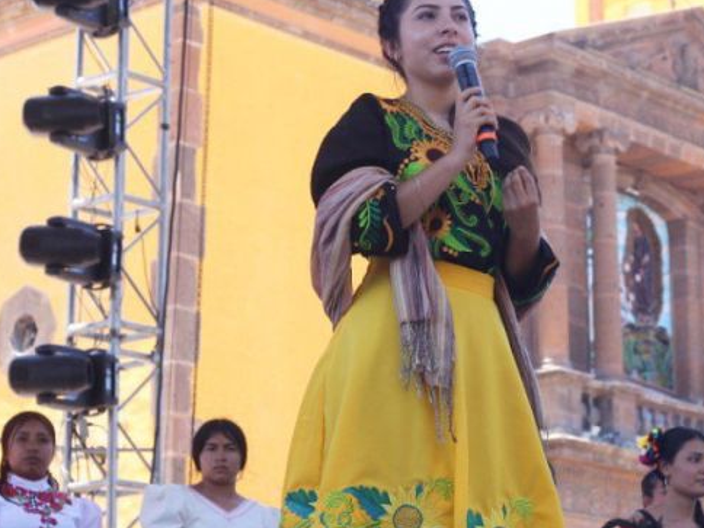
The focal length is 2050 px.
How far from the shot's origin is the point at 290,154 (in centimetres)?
1408

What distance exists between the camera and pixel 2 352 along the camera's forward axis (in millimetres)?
13892

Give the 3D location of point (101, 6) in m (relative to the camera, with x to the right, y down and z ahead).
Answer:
(-1.11, -1.14, 9.03)

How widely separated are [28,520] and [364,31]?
9.37 meters

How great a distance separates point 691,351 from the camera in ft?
59.0

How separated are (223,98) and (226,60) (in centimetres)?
26

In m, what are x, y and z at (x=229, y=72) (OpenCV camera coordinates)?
(-0.83, -1.29, 13.76)

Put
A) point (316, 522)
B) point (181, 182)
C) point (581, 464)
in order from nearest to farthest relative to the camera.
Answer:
point (316, 522) → point (181, 182) → point (581, 464)

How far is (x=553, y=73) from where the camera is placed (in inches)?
648

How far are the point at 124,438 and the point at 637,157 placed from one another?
20.9 feet

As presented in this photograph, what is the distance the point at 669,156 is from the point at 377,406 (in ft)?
49.4

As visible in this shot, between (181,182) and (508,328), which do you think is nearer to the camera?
(508,328)

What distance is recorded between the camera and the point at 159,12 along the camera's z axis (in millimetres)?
13420

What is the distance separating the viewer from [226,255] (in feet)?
44.6

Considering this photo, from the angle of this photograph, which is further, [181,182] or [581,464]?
[581,464]

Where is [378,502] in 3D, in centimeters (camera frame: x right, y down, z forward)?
(4, 32, 275)

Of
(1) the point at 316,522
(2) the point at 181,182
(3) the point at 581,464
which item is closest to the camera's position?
(1) the point at 316,522

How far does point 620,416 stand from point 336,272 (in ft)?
45.1

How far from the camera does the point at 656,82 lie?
1730 cm

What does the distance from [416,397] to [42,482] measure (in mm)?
3310

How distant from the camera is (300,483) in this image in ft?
9.25

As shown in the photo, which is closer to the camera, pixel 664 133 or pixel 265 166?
pixel 265 166

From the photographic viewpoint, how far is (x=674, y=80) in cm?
1773
